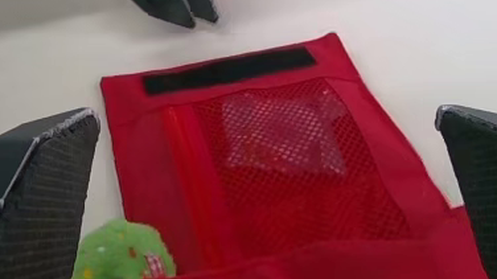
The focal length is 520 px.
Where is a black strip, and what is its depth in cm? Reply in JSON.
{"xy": [230, 70], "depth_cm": 37.2}
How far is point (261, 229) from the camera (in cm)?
27.2
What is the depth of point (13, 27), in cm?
39.8
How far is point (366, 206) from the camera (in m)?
0.28
